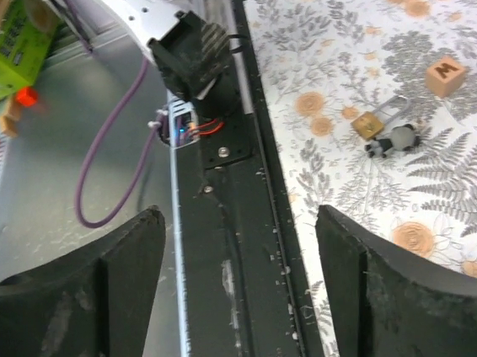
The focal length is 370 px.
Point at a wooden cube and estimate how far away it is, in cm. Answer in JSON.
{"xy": [445, 77], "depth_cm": 40.6}
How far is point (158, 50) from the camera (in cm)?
40.4
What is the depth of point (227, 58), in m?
0.426
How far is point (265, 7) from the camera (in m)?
0.603
